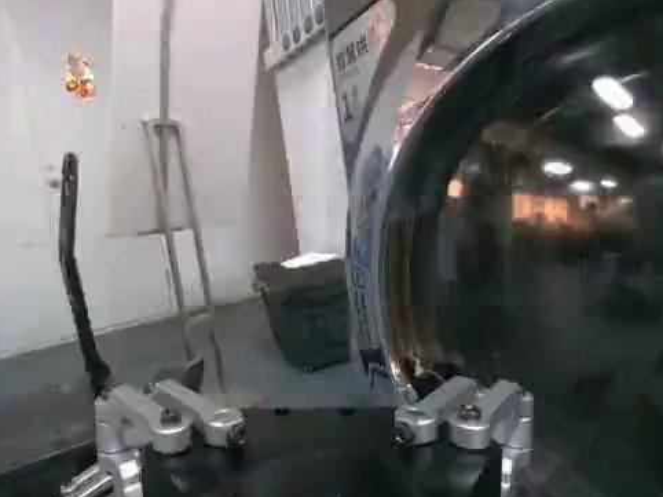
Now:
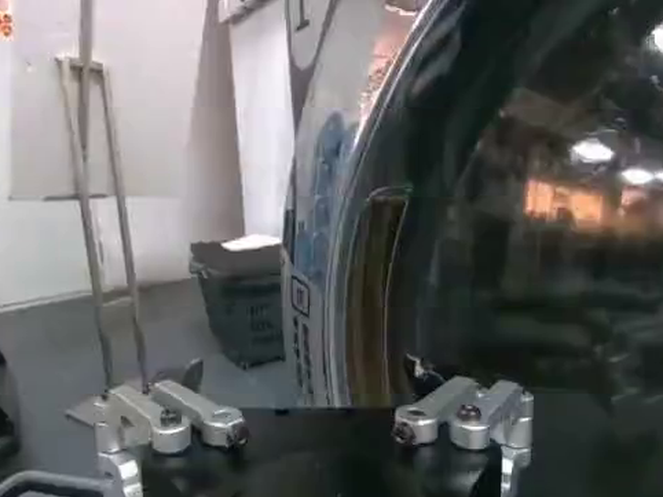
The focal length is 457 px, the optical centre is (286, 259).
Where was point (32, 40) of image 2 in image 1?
[125, 107]
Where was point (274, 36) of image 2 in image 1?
[315, 79]
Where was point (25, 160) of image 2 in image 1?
[121, 204]
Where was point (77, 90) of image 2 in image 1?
[159, 144]
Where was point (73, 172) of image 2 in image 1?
[158, 211]
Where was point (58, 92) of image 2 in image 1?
[144, 147]
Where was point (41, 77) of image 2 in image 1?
[132, 136]
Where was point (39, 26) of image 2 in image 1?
[129, 97]
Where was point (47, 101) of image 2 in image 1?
[137, 155]
